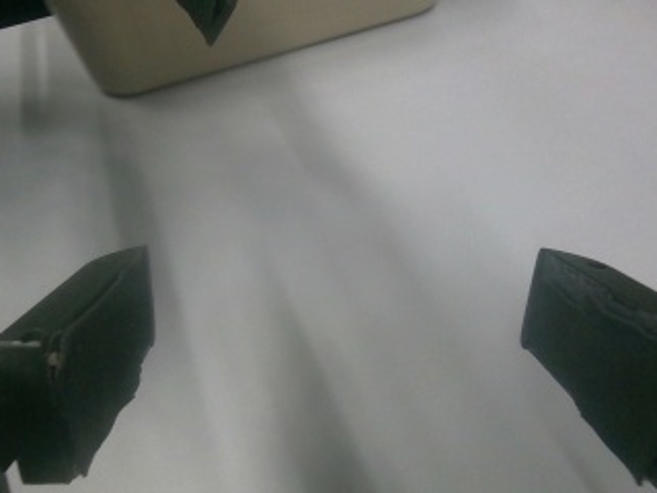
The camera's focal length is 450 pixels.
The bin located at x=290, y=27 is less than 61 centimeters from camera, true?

yes

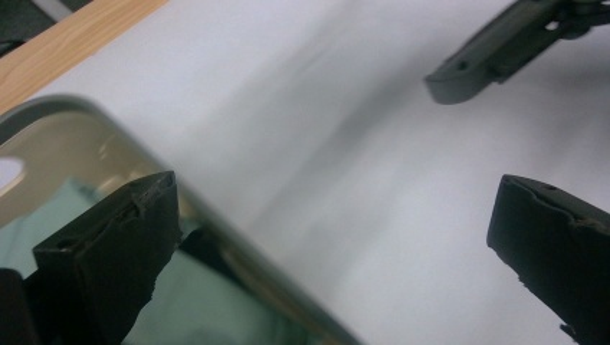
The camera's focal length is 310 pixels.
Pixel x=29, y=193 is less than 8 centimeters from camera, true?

no

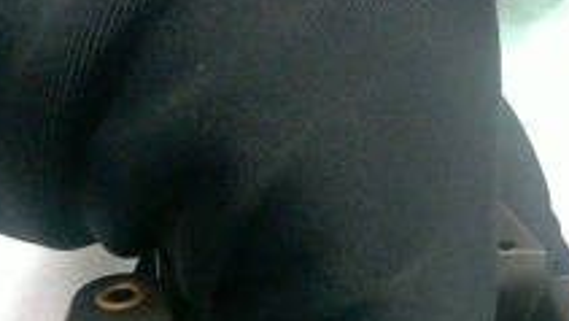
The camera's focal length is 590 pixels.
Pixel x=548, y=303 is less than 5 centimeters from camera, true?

no

